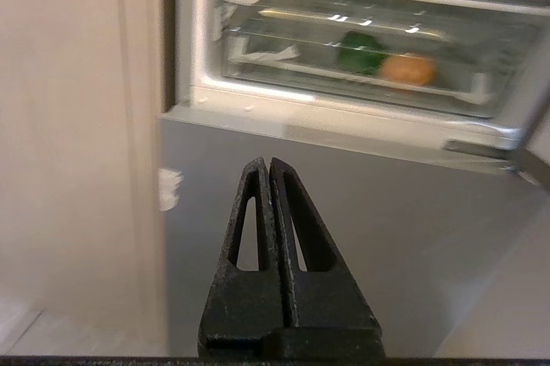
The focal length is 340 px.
A gripper closing on the green pepper needs an opening of about seven centimetres.
